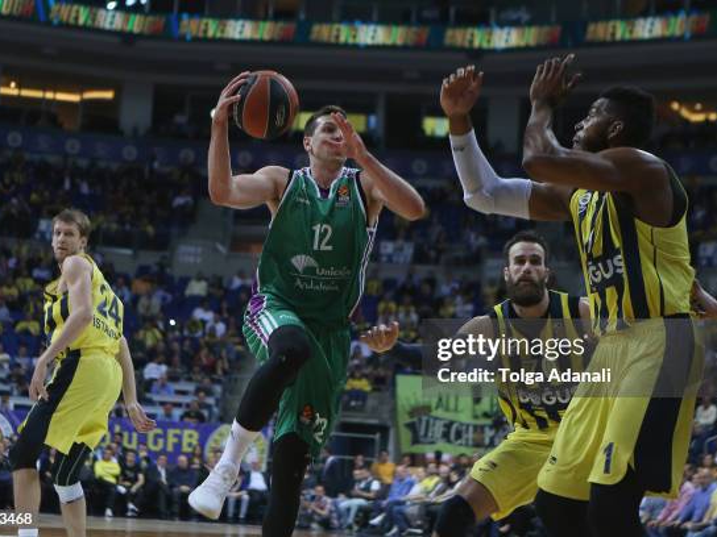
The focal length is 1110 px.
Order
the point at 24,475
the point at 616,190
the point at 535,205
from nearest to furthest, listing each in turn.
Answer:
the point at 616,190 < the point at 535,205 < the point at 24,475

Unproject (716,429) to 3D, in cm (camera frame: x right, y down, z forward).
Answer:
(466, 210, 1455)

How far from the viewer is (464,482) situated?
5837mm

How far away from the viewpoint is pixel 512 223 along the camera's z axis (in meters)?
28.0

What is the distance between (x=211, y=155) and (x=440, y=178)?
2491 cm

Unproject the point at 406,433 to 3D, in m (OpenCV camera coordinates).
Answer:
(0.77, 2.64, 17.77)

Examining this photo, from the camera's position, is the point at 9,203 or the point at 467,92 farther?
the point at 9,203

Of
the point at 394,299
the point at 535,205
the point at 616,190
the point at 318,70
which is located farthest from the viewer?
the point at 318,70

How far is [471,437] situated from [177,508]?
4535 millimetres

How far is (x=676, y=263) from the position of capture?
14.9 ft

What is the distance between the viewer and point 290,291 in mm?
5763

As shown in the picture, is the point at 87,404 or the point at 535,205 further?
the point at 87,404

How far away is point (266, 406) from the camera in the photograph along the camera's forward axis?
17.3ft

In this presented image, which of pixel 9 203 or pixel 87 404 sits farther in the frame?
pixel 9 203

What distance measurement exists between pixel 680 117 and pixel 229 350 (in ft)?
50.0

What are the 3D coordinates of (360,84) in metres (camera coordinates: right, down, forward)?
(0.06, -5.20, 31.52)

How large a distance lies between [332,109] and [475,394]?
420 inches

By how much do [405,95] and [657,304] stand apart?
27.9 metres

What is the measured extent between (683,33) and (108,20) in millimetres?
14381

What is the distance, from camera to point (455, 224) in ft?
93.8

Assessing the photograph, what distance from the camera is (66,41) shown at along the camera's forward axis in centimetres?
2939

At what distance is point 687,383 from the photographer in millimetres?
4413

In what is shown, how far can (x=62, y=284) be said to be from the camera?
271 inches
